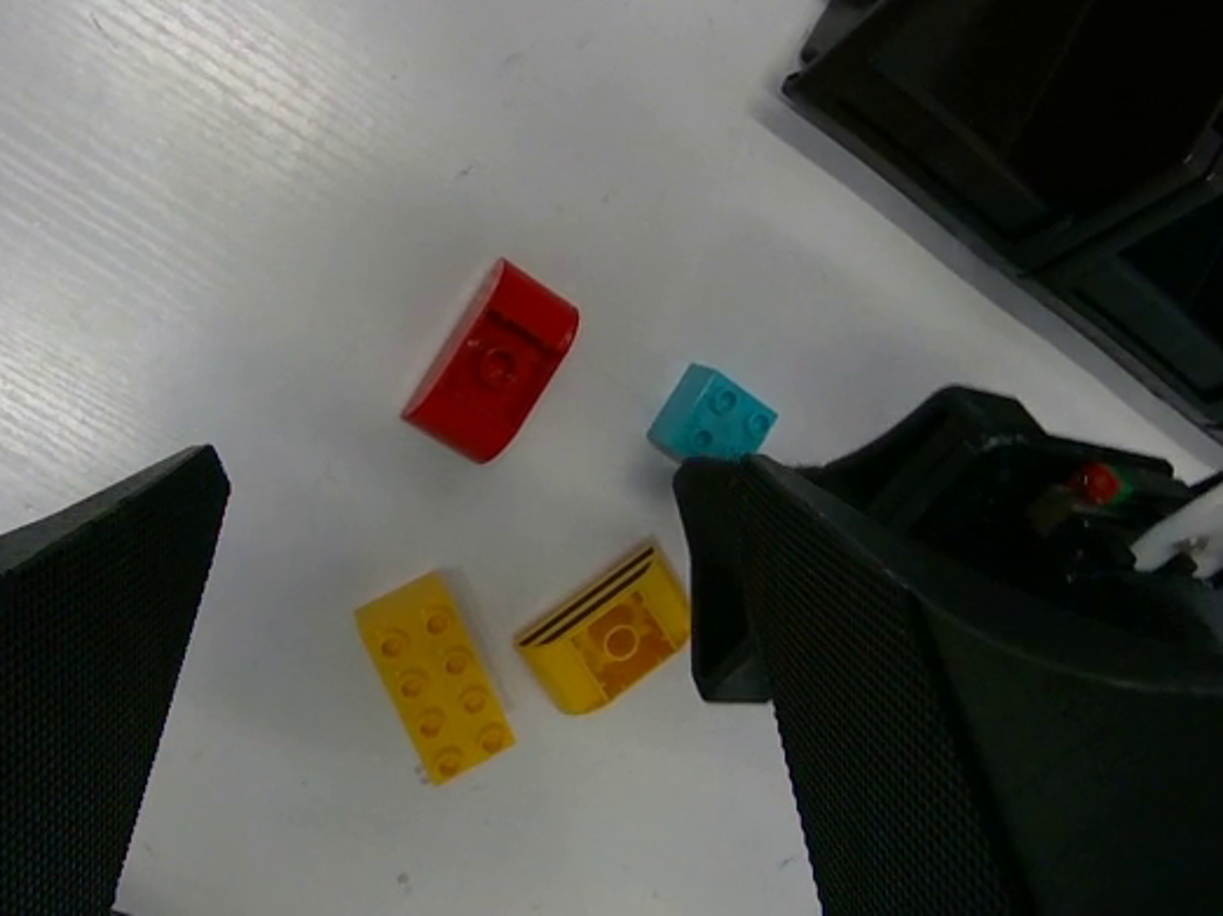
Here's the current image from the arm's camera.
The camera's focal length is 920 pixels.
Operator: Would the test x < width / 2 evaluate to true for the yellow studded lego seen at (422, 647)?
Robot: yes
Operator: If a hook dragged the yellow studded lego seen at (422, 647) horizontally until it lined up with the picture's centre, would it move right or left?
Robot: right
Operator: Treating the picture as a map oriented with north at the top, which is further south: the yellow studded lego seen at (422, 647) or the red lego seen at (483, 383)?
Robot: the yellow studded lego
Operator: If you convert top-origin pixel y to y-up coordinates using y' = height - y, which has the larger y', the yellow studded lego seen at (422, 647) or the red lego seen at (483, 383)?
Robot: the red lego
